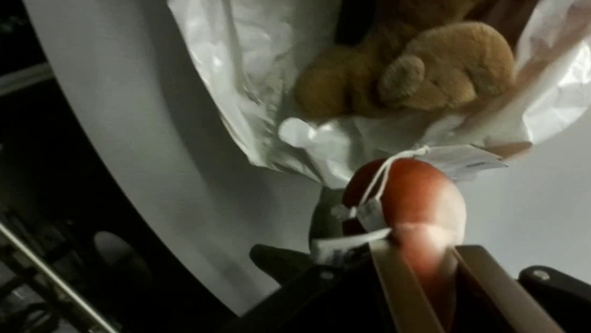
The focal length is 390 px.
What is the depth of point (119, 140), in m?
0.506
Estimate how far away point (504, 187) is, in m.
0.304
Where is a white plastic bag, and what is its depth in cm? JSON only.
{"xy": [534, 112], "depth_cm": 16.9}
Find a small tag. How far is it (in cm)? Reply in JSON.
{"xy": [370, 212], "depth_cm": 13.5}
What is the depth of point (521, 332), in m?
0.088
